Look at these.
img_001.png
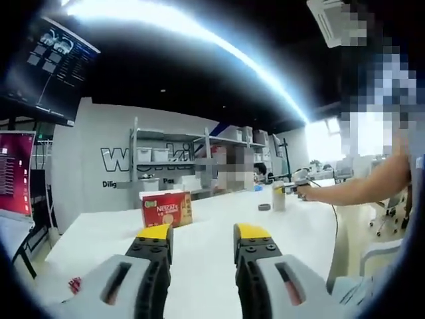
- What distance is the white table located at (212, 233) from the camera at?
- Roughly 52.4 cm.
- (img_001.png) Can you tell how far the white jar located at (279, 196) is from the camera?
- Roughly 67.8 cm.
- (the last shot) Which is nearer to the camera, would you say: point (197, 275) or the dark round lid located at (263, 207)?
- Point (197, 275).
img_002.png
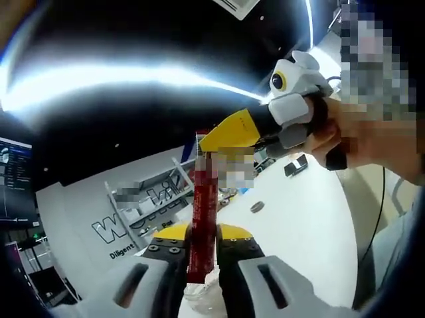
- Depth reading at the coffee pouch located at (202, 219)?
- Roughly 10.8 cm.
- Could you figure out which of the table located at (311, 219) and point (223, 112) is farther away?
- Point (223, 112).
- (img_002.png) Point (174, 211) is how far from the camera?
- Roughly 289.5 cm.
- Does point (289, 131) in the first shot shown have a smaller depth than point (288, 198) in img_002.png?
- No.
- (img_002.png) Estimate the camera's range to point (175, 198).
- Roughly 250.2 cm.
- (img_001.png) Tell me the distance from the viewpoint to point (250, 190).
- Roughly 160.3 cm.
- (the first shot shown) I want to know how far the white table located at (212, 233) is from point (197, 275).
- Roughly 27.4 cm.
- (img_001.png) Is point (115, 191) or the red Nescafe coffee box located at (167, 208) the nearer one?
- The red Nescafe coffee box located at (167, 208).
